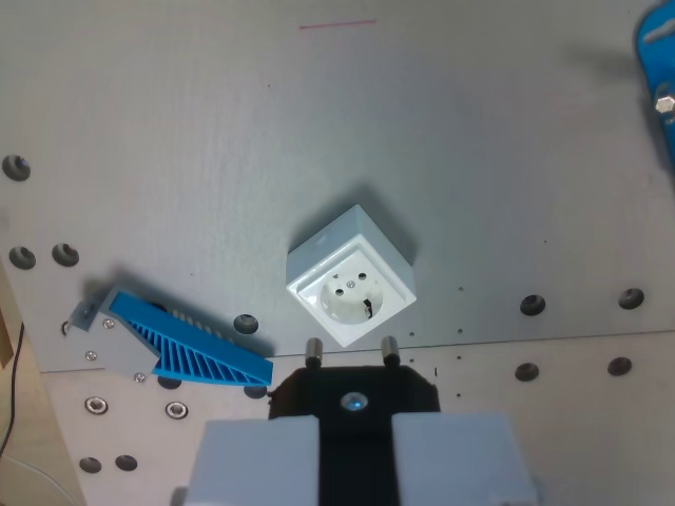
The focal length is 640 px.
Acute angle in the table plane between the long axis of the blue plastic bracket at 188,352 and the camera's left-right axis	29°
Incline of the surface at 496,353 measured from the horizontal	0°
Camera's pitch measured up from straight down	28°
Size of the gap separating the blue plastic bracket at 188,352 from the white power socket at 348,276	6.8 cm
